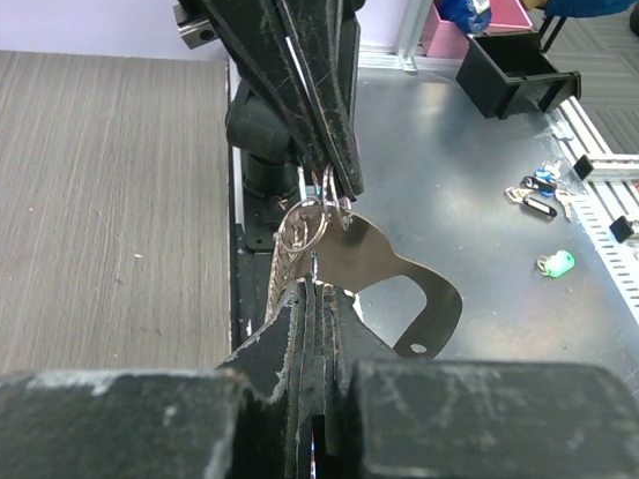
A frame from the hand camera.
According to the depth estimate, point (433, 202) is 592 millimetres from the camera.
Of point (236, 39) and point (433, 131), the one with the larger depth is point (433, 131).
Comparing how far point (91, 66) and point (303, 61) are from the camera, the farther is point (91, 66).
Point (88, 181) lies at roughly 535 millimetres from the camera.
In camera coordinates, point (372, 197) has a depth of 582 millimetres.
